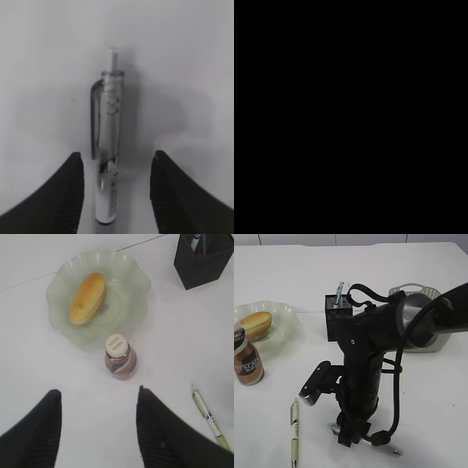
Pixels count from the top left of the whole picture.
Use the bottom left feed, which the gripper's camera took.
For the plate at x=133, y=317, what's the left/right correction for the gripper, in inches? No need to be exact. 3 inches to the right.
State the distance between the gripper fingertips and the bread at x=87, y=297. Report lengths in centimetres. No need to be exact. 38 centimetres from the fingertips.
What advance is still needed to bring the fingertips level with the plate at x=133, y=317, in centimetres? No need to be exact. The plate at x=133, y=317: 38 centimetres.
